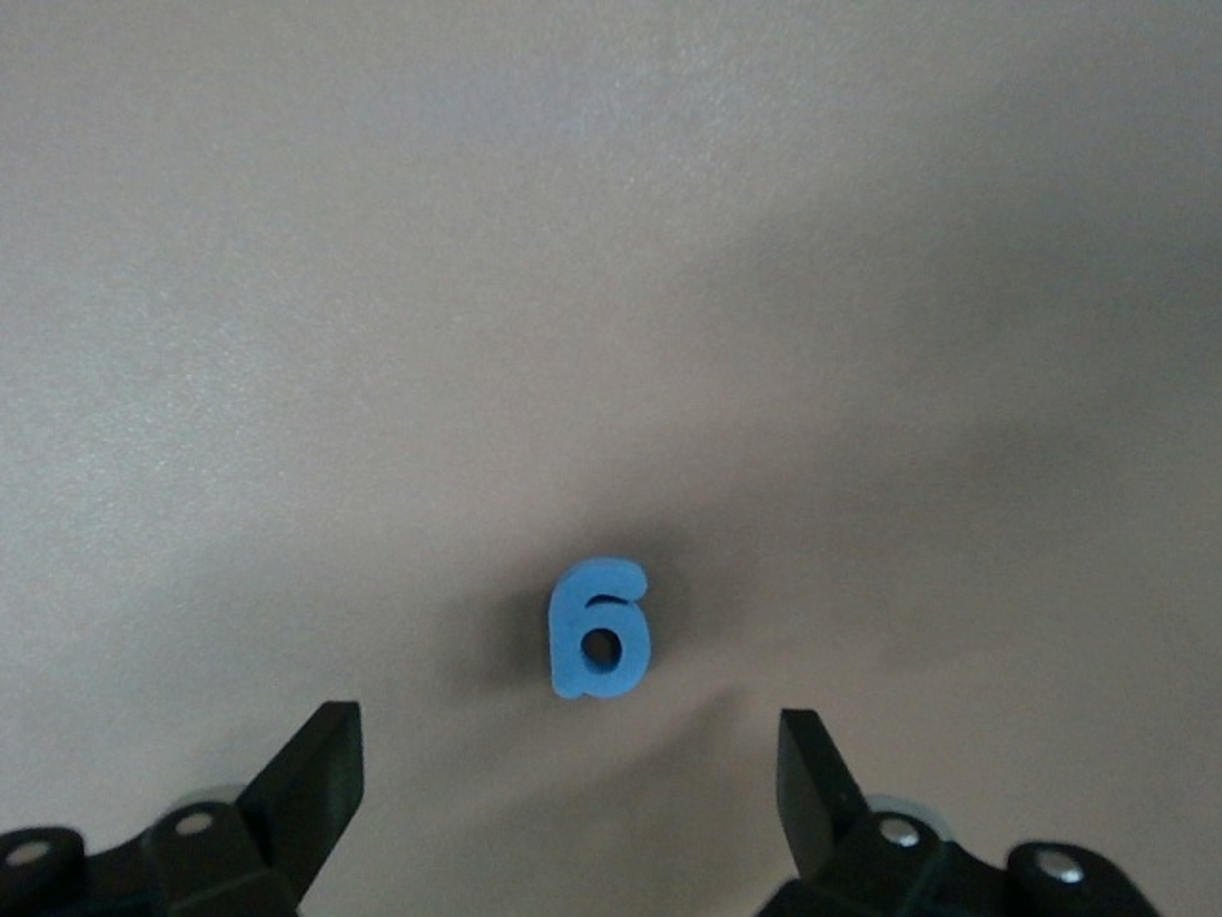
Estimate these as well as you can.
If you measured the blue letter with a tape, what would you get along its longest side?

approx. 3.3 cm

